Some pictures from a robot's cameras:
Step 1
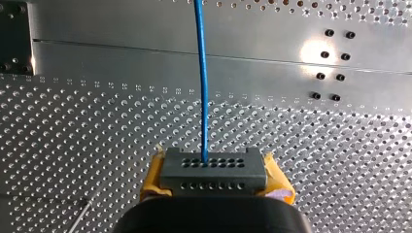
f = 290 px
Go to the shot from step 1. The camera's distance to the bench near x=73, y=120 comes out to 45.1 centimetres.
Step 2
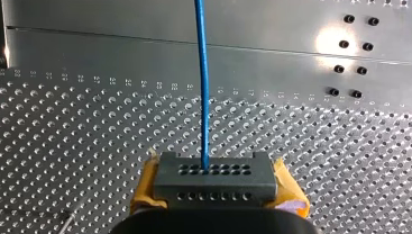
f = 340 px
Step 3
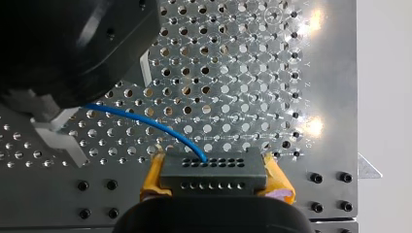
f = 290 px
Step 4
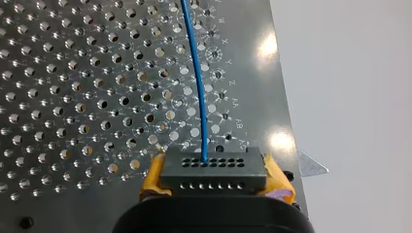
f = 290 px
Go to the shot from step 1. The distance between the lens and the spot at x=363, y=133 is 46.0 centimetres.
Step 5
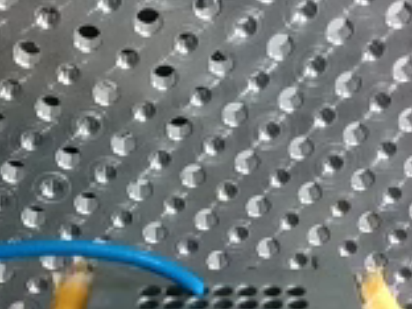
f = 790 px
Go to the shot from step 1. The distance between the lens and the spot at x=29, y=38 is 41.0 centimetres.
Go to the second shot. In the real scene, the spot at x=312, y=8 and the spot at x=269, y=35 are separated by 5.8 centimetres, point to point.
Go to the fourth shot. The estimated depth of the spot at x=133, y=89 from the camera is 27.5 centimetres.
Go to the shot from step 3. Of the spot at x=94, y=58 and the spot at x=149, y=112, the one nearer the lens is the spot at x=94, y=58.
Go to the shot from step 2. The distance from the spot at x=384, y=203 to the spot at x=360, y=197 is 3.6 centimetres.
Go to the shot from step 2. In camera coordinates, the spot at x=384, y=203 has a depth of 48.8 centimetres.
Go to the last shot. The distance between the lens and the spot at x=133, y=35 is 25.9 centimetres.
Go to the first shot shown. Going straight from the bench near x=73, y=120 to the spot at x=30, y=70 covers 9.2 centimetres.
